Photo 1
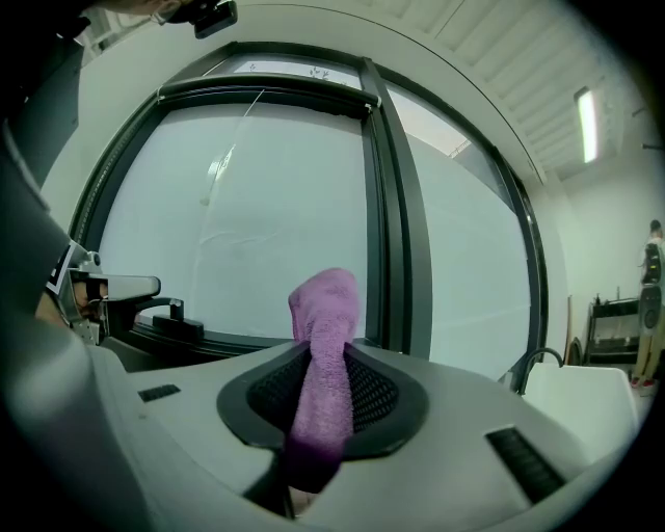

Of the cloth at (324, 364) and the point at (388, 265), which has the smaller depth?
The cloth at (324, 364)
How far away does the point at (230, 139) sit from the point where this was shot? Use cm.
About 33.7 centimetres
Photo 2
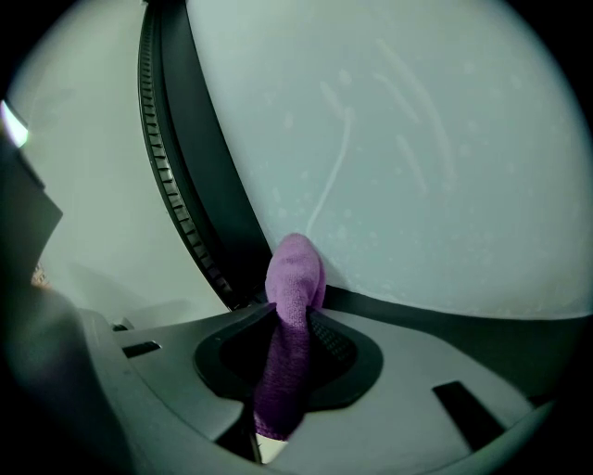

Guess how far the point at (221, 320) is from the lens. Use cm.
About 6.9 centimetres
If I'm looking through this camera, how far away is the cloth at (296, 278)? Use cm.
About 10.7 centimetres
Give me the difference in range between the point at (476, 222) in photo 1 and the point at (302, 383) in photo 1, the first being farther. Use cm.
About 44.7 centimetres
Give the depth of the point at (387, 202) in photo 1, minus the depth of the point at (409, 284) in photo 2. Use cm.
22.9 centimetres
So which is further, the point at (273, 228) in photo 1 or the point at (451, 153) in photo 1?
The point at (451, 153) in photo 1
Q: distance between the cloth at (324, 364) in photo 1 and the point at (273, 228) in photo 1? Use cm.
About 31.2 centimetres
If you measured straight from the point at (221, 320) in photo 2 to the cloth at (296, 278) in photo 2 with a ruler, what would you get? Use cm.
About 6.0 centimetres
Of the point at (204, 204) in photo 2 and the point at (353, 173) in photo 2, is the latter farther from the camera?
Nope
